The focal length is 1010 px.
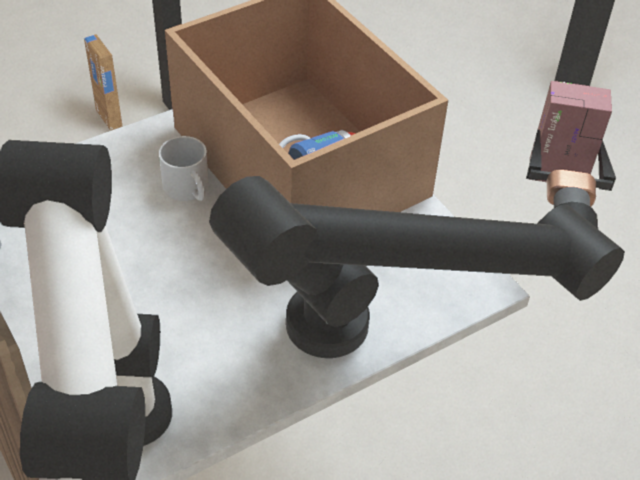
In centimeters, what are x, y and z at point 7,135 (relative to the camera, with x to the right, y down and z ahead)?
(-94.8, -31.7, 305.9)

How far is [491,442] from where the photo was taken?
7.850 feet

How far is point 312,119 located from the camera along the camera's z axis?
75.04 inches

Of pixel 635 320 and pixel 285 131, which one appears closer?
pixel 285 131

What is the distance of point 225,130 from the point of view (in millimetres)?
1667

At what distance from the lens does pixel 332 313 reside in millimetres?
1452

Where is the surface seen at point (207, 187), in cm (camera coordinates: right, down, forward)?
(-19.8, -9.2, 177.4)

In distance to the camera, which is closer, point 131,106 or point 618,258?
point 618,258

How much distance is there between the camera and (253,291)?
1.622 meters

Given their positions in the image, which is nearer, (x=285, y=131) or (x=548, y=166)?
(x=548, y=166)

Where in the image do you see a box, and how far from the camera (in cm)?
(573, 126), 164.0 cm

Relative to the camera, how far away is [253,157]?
161.1 cm

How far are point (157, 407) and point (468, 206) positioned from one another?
166.6cm

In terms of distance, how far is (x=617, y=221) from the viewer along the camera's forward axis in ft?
9.515

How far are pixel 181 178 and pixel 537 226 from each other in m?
0.613

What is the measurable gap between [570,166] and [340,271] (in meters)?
0.502

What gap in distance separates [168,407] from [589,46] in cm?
211.3

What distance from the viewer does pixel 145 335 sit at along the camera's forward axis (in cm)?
129.1
